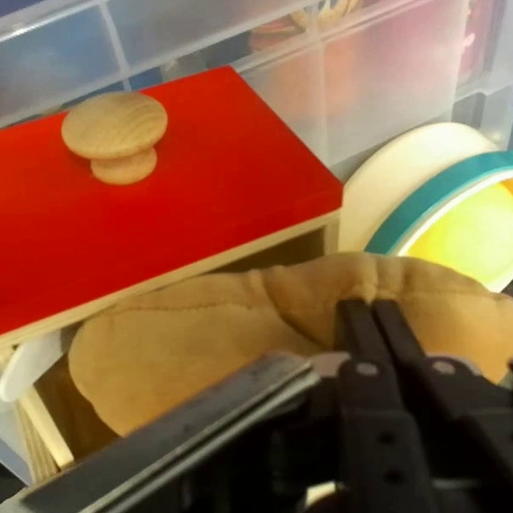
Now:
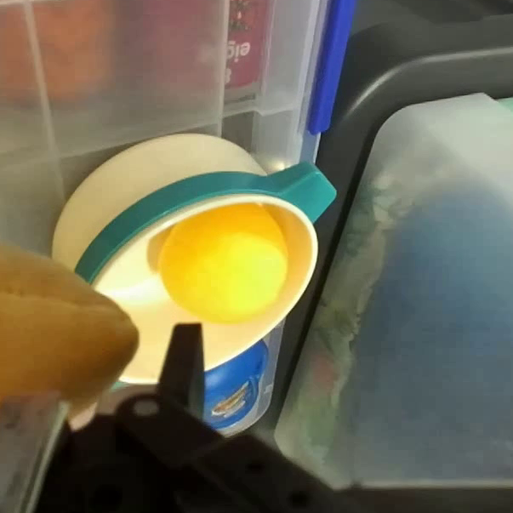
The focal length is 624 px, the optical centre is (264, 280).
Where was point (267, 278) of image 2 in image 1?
[509, 239]
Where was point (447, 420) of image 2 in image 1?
out of view
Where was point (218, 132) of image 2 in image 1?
[449, 117]
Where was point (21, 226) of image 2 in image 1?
hidden
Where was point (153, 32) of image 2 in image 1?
[406, 46]
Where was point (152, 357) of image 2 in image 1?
hidden
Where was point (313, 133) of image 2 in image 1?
out of view
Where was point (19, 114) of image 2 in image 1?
[304, 136]
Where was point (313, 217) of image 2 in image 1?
out of view
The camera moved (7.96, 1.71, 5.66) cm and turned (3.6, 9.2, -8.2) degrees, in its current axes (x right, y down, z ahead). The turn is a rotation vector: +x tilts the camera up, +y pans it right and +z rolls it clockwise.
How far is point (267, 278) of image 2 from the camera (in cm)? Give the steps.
In image 1: (509, 239)
Lens distortion: small
Without the rotation = (509, 239) rotated by (-3.6, -9.2, 8.2) degrees = (400, 306)
Shift in x = 400 - 267 = 133 px
Pixels from centre = 400 - 264 = 136 px
Depth = (focal length · move right - pixels from centre · move ahead) / shift = (624 · 7.96 - 136 · 5.66) / 133 = (4967.04 - 769.76) / 133 = 4197.28 / 133 = 31.6 cm
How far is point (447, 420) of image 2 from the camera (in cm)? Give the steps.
In image 1: out of view, so can't triangulate
Estimated depth ≈ 44.0 cm
